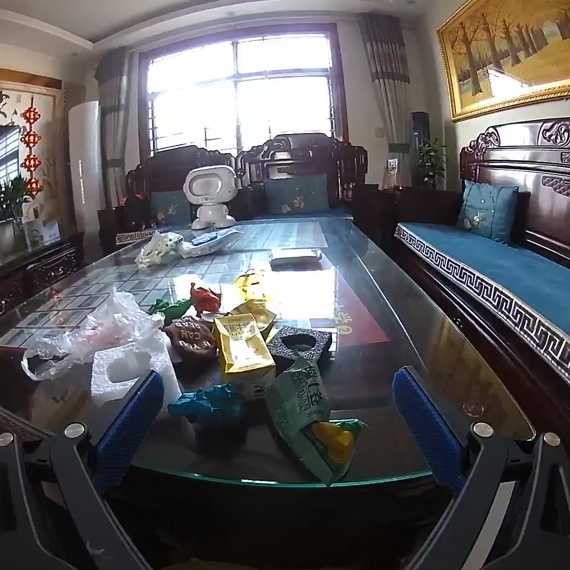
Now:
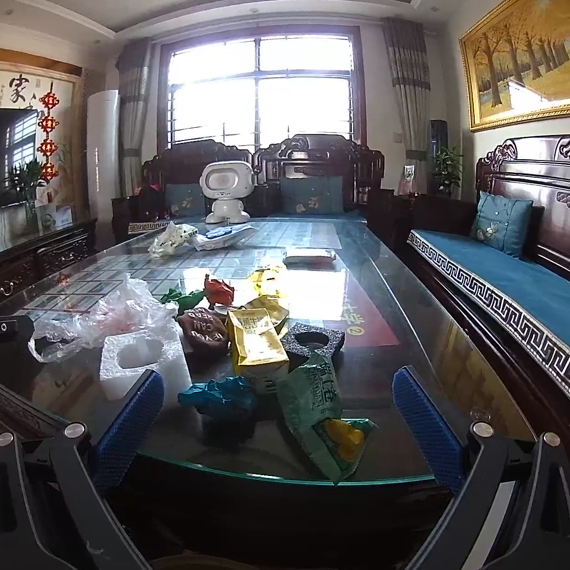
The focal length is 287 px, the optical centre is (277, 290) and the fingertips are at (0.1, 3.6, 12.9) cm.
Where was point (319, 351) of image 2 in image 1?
[306, 353]
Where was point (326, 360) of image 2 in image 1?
[311, 363]
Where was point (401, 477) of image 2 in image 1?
[396, 474]
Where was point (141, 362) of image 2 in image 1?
[131, 375]
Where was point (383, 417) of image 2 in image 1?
[375, 416]
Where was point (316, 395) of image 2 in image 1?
[303, 399]
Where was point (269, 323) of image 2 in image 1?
[255, 328]
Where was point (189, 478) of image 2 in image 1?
[185, 487]
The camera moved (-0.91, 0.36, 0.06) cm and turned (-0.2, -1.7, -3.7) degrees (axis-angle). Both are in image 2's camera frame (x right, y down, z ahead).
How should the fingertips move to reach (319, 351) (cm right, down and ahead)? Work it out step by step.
Match in image 1: (306, 353)
Lens distortion: small
Without the rotation = (306, 353) rotated by (0.2, 1.7, 3.7) degrees = (310, 354)
Shift in x = 310 − 319 = -9 px, too small to triangulate
Depth by eye ≈ 30.4 cm
Right of the camera ≈ 4.6 cm
Down from the camera ≈ 6.6 cm
From the fingertips = (right, down, depth) − fingertips = (4.6, 6.6, 30.4) − (0.1, 3.6, 12.9) = (4.5, 3.0, 17.5) cm
Between the fingers? no
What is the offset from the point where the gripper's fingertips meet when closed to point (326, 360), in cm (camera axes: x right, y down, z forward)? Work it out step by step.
Match in image 1: (311, 363)
Lens distortion: too large to triangulate
Depth by eye ≈ 21.2 cm
Right of the camera ≈ 3.7 cm
Down from the camera ≈ 5.3 cm
From the fingertips = (right, down, depth) − fingertips = (3.7, 5.3, 21.2) − (0.1, 3.6, 12.9) = (3.6, 1.7, 8.3) cm
Between the fingers? no
